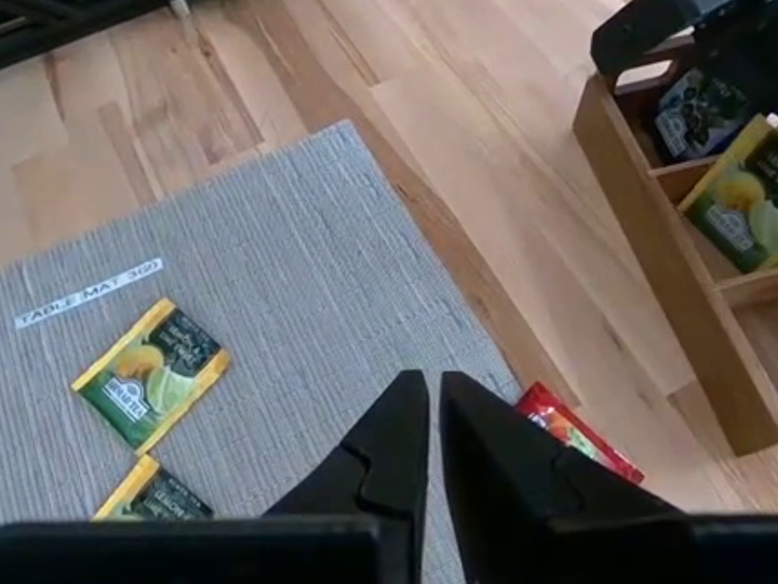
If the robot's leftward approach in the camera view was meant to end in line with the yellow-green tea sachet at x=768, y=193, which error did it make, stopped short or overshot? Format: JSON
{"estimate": "overshot"}
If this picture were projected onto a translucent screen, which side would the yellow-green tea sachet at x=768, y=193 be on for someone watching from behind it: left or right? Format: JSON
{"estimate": "left"}
